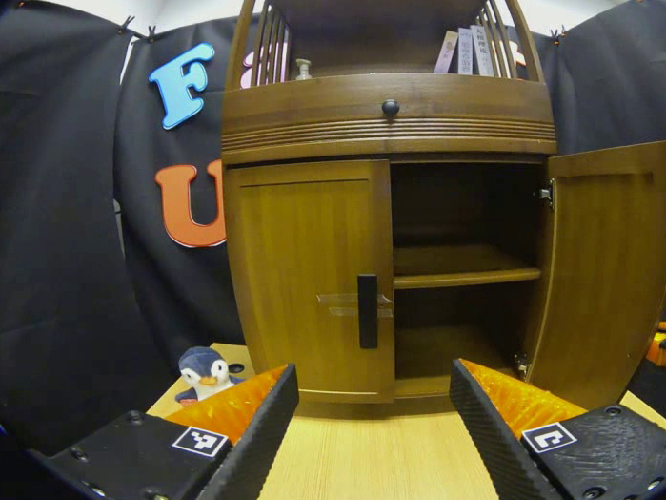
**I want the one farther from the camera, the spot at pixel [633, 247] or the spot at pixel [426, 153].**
Looks like the spot at pixel [426, 153].

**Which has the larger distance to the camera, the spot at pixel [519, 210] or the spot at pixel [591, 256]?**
The spot at pixel [519, 210] is further away.

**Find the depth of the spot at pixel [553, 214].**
Roughly 0.370 m.

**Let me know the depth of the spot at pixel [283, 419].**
0.118 m.

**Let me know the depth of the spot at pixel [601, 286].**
About 0.277 m.

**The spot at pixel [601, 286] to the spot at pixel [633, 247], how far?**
Straight line: 0.081 m.

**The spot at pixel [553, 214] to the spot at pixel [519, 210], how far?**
Best guess: 0.130 m.

